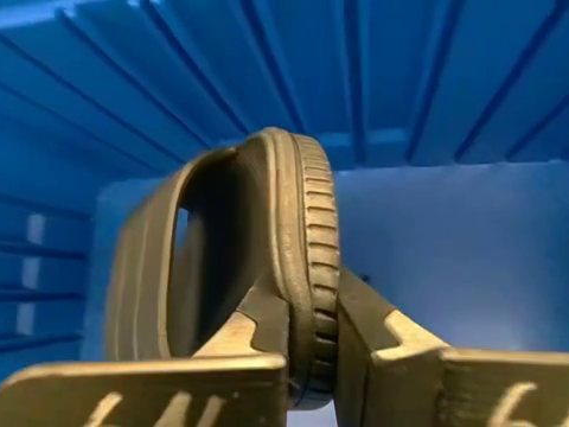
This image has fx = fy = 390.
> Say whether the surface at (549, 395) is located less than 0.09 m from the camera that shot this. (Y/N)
Y
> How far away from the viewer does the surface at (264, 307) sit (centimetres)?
About 7.7 cm from the camera.
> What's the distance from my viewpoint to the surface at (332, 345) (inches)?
Approximately 3.2 in.
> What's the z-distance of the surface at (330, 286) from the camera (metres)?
Around 0.087 m.
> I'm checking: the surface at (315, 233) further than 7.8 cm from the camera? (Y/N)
Y
